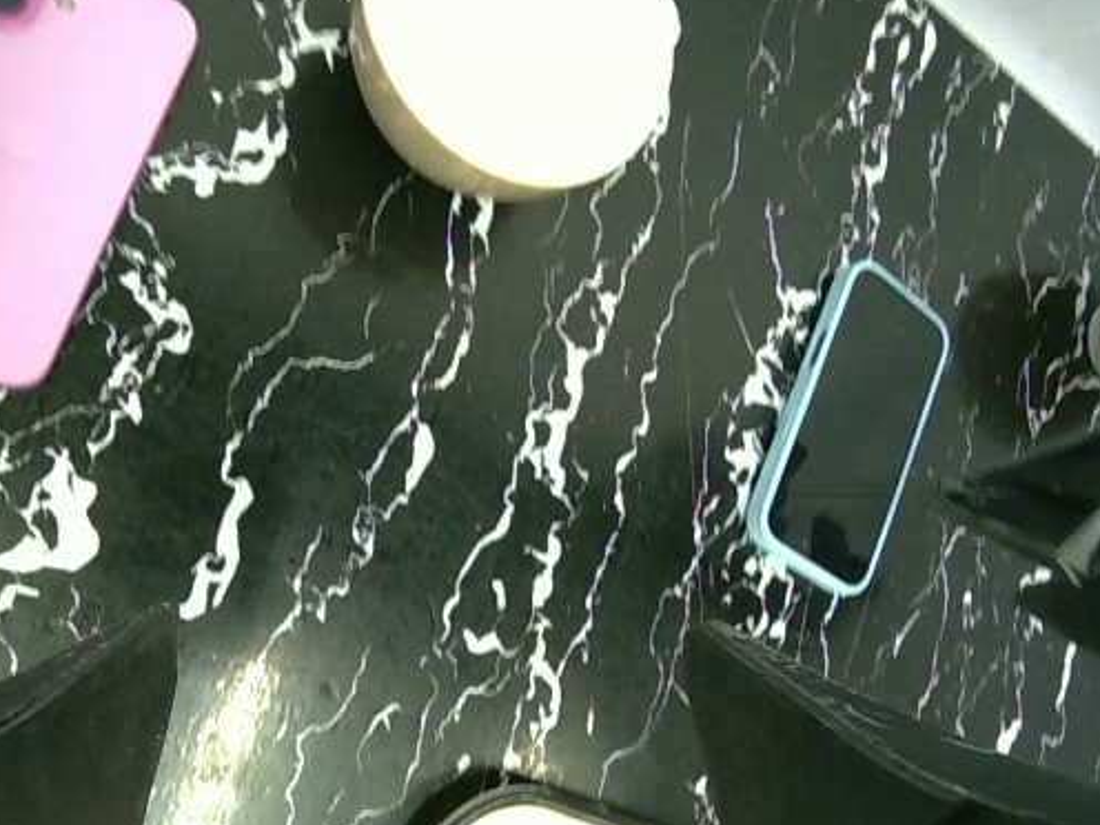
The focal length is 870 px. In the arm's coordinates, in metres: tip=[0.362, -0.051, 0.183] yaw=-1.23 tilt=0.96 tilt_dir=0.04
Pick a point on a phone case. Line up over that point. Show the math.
Phone case: pixel (761, 500)
Where the gripper would land: (246, 591)
Gap right in the picture ≈ 0.226 m
Gap up in the picture ≈ 0.042 m
Picture right, in the arm's axes = (cos(yaw), sin(yaw)) = (cos(-1.23), sin(-1.23)) = (0.334, -0.942)
Picture up, in the arm's axes = (-sin(yaw), cos(yaw)) = (0.942, 0.334)
Move = gap right × picture right + gap up × picture up = 0.226 × (0.334, -0.942) + 0.042 × (0.942, 0.334) = (0.115, -0.199) m
New position = tip + move = (0.362, -0.051) + (0.115, -0.199) = (0.477, -0.250) m
Length of the move = √(0.115² + (-0.199)²) = 0.230 m
Lined up already (within 0.02 m)? 0.230 ≥ 0.02, so no
